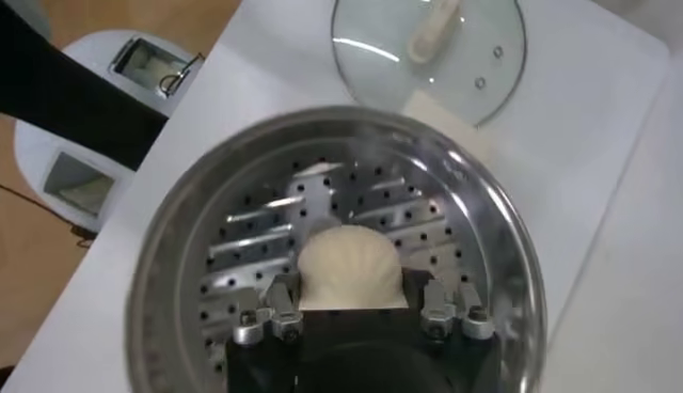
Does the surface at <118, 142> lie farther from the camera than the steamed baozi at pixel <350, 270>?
yep
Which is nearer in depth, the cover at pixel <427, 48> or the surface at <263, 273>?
the surface at <263, 273>
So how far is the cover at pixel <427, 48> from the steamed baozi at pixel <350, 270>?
about 13.9 inches
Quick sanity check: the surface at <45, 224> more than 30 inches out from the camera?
yep
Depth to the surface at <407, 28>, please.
about 20.2 inches
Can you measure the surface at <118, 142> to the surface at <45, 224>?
about 22.7 inches
